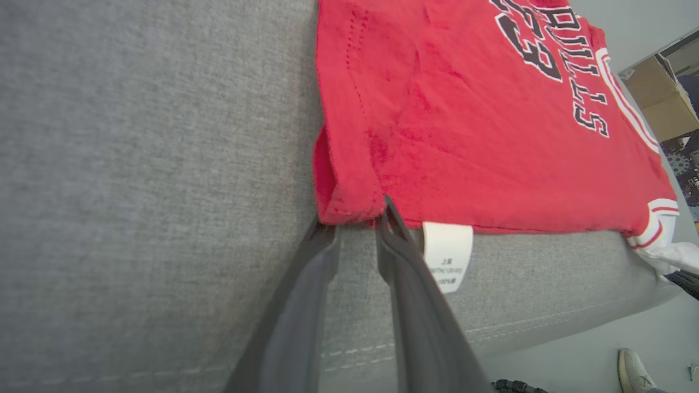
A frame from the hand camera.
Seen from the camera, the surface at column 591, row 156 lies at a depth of 7.5 inches.
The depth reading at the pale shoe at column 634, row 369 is 26.1 inches.
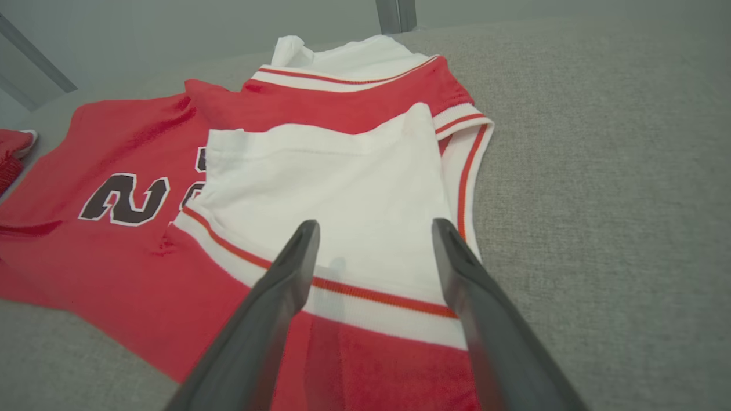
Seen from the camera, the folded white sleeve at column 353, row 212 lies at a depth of 6.0 inches.
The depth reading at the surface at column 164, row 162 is 8.5 inches.
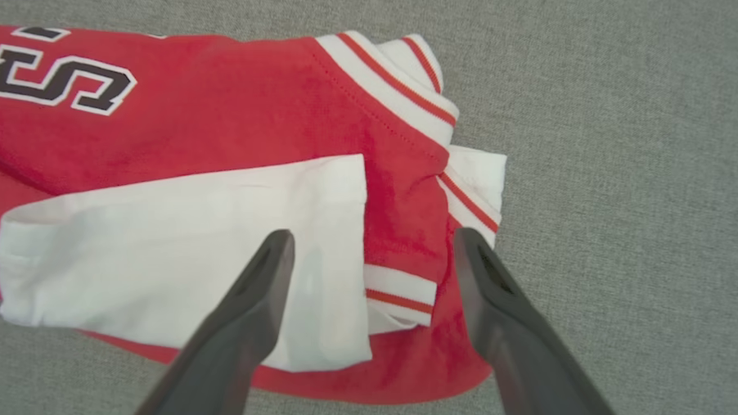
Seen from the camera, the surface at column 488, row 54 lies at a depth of 7.5 inches.
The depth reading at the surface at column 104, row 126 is 6.4 inches.
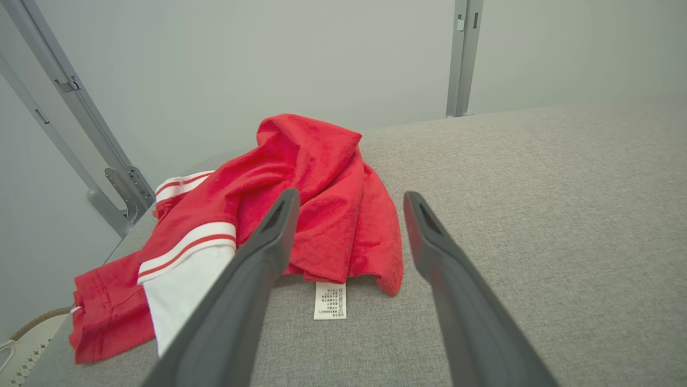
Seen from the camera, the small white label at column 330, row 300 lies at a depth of 7.9 inches.
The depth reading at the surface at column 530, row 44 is 26.7 inches.
